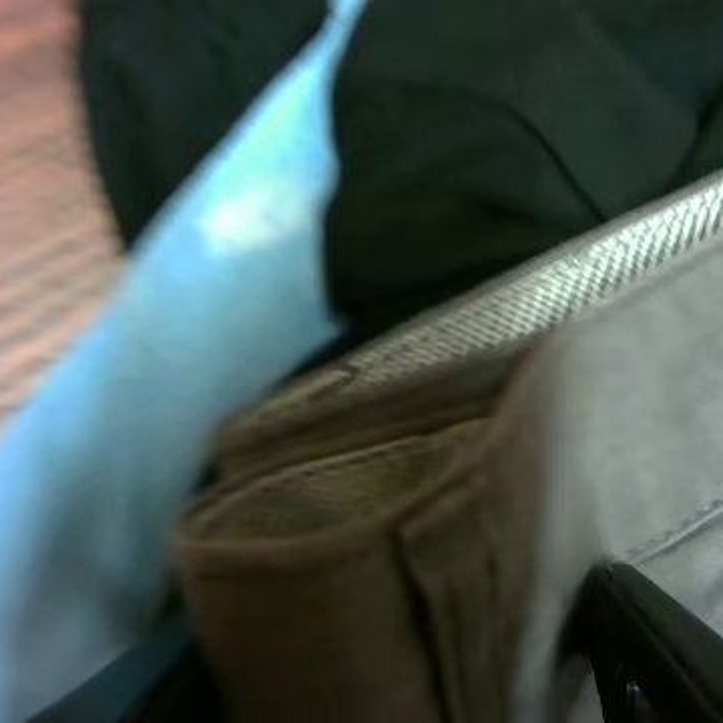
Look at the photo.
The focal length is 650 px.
(1) How far is the black garment @ (533,111) beyond where the jaws currently end, along the gripper axis, in cm? A rough figure will do. Just the number.
Solution: 5
(2) lateral delta fingertips to the light-blue garment @ (33,579)
(Unit: cm) A rough figure will do.
Solution: left: 6
(3) For alignment with the black garment @ (533,111), is a rightward move of the end effector required? Yes or no?
Solution: yes
